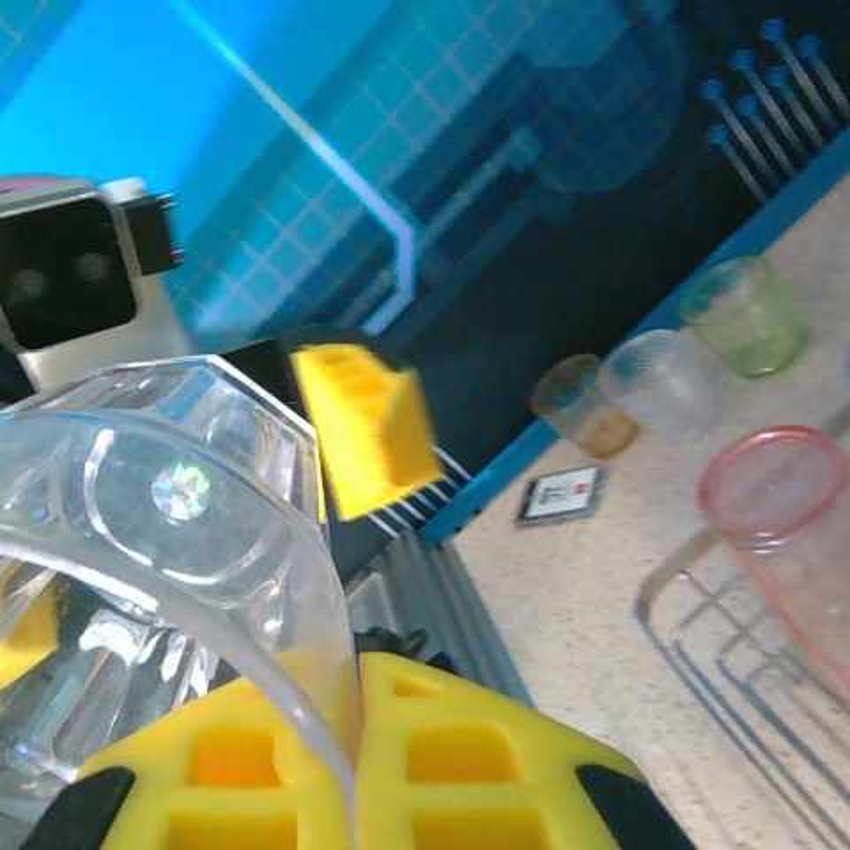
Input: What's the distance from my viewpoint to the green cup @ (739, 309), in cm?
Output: about 52.3 centimeters
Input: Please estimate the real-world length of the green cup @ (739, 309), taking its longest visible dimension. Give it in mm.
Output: about 96 millimeters
